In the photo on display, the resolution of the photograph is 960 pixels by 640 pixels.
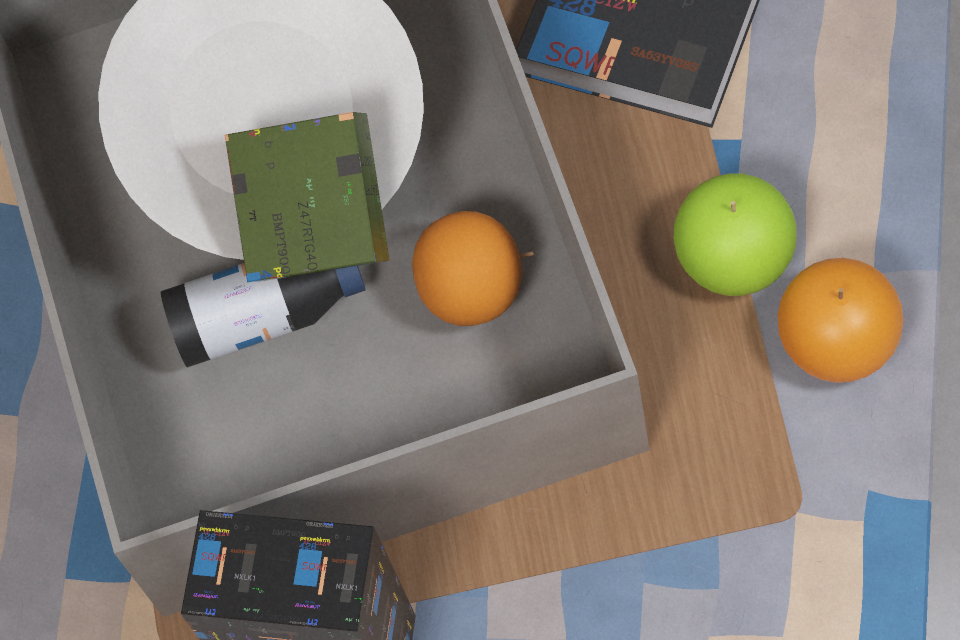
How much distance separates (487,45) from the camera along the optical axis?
1673 millimetres

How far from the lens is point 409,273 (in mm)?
1618

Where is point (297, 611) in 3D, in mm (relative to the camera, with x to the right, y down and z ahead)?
(-94, 150, 1373)

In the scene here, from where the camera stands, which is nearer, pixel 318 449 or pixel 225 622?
pixel 225 622

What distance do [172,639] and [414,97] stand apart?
0.346 meters

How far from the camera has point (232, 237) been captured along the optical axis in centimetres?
154.3

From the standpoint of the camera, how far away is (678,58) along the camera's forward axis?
1.629m

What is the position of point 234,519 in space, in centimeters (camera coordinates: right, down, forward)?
(-12.9, 10.5, 139.7)

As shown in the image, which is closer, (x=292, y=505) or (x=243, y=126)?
(x=292, y=505)

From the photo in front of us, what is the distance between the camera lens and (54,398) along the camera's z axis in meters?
1.617

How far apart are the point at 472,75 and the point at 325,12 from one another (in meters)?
0.128

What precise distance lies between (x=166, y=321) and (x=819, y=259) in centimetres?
39.7

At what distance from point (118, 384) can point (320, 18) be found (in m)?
0.253

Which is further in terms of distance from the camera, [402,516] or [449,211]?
[449,211]

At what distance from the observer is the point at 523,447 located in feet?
4.897

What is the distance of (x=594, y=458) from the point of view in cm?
154.3

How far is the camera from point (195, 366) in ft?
5.282
